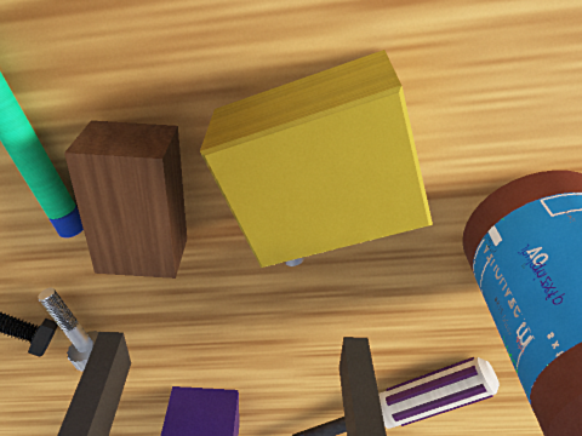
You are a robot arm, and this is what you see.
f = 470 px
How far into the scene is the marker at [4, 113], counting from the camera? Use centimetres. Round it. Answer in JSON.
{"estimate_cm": 15}
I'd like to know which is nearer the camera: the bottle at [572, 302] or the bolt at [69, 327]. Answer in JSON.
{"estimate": "bottle"}
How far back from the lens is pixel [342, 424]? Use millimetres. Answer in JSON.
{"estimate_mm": 263}
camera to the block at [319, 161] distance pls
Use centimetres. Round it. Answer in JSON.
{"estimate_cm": 14}
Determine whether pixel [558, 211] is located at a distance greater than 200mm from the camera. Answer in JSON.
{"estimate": false}
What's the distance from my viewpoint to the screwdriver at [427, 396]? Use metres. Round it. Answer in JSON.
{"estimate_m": 0.24}
